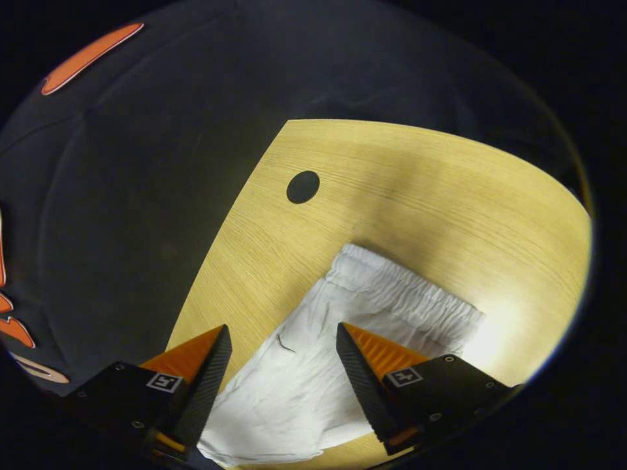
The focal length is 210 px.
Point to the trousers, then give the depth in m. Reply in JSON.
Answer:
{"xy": [315, 372], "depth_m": 0.183}

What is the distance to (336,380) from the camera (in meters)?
0.17

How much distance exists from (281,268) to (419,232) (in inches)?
6.95

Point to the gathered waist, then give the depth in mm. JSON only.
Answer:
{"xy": [413, 294], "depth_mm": 171}

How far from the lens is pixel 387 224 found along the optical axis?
0.21 meters

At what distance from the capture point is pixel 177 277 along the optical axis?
1.143 ft

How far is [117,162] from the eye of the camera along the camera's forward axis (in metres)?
0.18

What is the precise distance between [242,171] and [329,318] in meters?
0.33

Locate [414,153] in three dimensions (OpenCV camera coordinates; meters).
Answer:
(0.131, -0.114, 0.222)

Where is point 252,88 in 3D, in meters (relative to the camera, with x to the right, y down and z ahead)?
(-0.094, -0.305, 0.279)

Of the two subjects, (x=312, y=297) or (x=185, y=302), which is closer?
(x=312, y=297)

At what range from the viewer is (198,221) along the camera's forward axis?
0.34 m

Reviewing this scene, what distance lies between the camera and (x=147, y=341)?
0.33 metres

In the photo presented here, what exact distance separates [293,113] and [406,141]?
0.27 meters

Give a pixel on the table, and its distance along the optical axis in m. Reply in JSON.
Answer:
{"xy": [413, 183], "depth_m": 0.213}

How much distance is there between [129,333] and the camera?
0.28 m

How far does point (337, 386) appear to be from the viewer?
164 millimetres

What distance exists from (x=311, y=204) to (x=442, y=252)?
0.588 ft

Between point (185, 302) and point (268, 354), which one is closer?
point (268, 354)

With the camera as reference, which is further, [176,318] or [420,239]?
[176,318]
